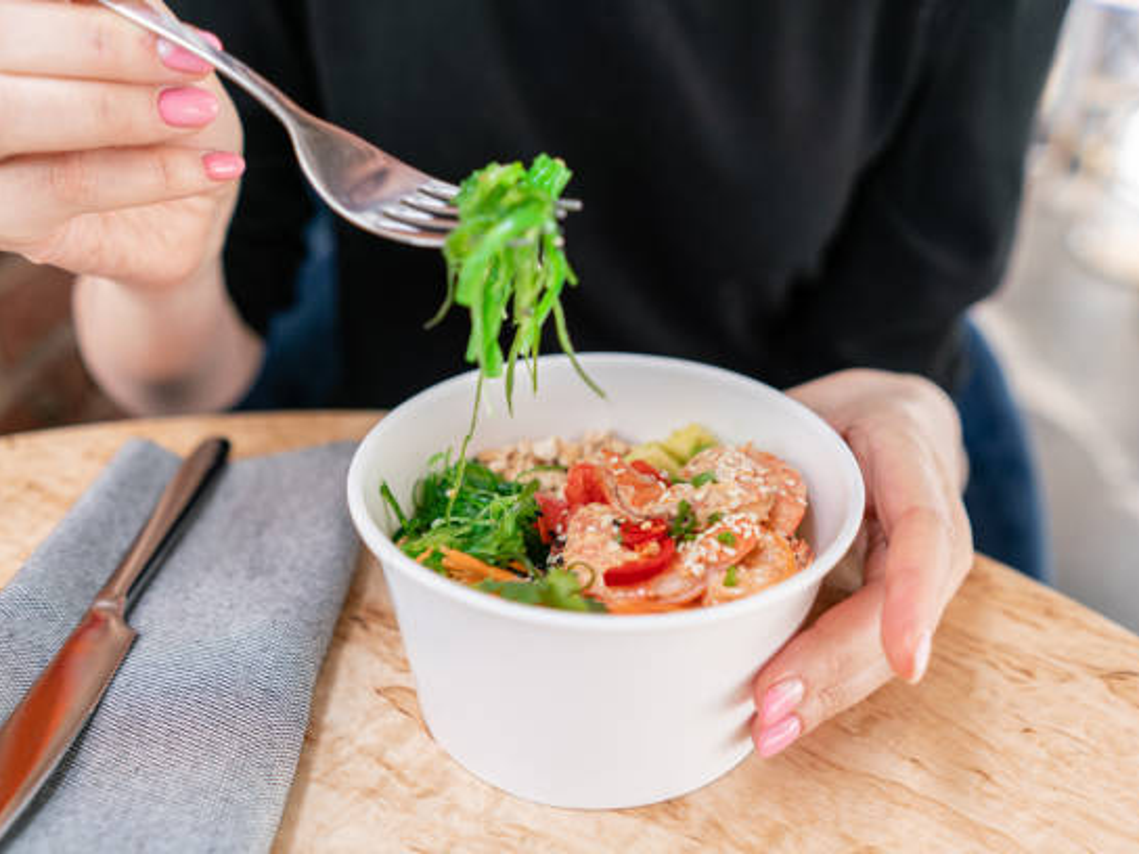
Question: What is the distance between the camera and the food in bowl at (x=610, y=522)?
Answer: around 37.3 cm

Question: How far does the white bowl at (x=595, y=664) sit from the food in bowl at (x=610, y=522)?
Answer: around 5.5 cm

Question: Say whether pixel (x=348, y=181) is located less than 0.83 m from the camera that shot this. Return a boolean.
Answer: true

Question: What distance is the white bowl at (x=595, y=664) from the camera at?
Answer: around 32.9 cm

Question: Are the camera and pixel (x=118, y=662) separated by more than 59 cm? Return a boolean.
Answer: false

